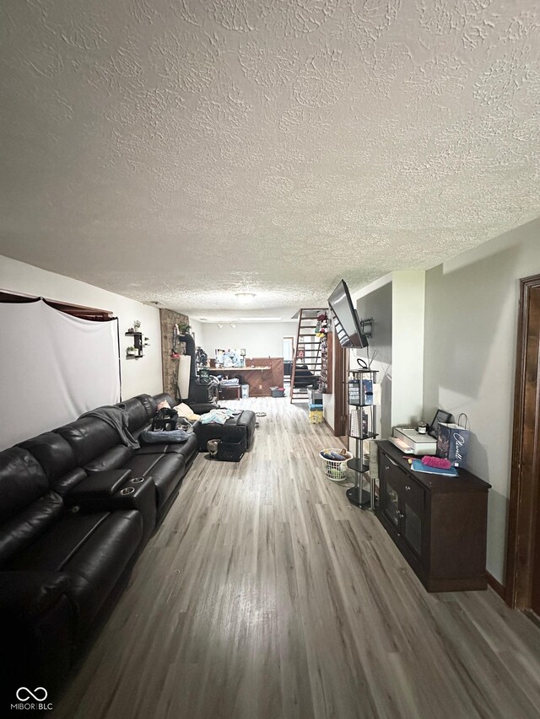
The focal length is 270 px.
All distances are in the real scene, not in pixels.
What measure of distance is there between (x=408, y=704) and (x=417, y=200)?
2430 mm

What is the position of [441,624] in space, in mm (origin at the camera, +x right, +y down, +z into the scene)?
(1046, 1613, 1634)

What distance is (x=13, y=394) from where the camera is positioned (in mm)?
2189

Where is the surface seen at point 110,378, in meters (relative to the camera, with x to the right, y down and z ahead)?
(-2.11, 0.26, 3.56)

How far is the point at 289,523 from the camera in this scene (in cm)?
256

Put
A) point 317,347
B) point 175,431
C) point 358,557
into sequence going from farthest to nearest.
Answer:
point 317,347, point 175,431, point 358,557

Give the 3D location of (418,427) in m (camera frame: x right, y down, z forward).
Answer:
(1.38, 0.64, 2.50)

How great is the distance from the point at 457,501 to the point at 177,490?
9.07 ft

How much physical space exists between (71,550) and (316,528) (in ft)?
6.23

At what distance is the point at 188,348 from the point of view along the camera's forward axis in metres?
6.57

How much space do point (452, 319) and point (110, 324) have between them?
3.88m

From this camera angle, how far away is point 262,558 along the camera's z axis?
7.04 ft

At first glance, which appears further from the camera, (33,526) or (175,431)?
(175,431)

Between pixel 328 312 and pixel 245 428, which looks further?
pixel 328 312

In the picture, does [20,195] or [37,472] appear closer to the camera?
[20,195]

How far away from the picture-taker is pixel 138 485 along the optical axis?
2.21m

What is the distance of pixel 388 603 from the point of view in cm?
176

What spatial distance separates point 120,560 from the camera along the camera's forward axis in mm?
1688

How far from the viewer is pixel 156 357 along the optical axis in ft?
17.7

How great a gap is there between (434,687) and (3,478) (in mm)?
2713

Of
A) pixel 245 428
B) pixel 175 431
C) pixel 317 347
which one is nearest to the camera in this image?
pixel 175 431

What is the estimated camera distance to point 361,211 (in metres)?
1.48

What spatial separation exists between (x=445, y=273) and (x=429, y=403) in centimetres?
122
